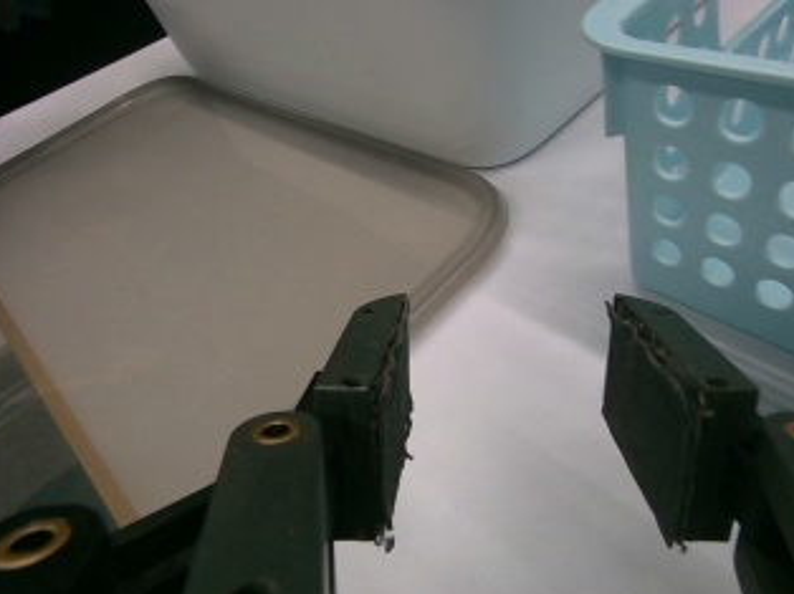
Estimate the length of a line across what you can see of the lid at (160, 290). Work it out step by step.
Physical size ~ 17.4 cm
Edges: (26, 371), (394, 150)
Size in pixels = sqrt((394 - 26)**2 + (371 - 150)**2) = 429 px
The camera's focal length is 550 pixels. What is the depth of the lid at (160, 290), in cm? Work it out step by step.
Distance from the camera = focal length * physical size / size in pixels = 550 * 17.4 / 429 = 22.3 cm
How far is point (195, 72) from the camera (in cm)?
37.1
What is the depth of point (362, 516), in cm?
7.4
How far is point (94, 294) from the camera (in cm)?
23.5
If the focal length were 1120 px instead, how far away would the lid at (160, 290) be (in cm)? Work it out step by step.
Distance from the camera = focal length * physical size / size in pixels = 1120 * 17.4 / 429 = 45.4 cm
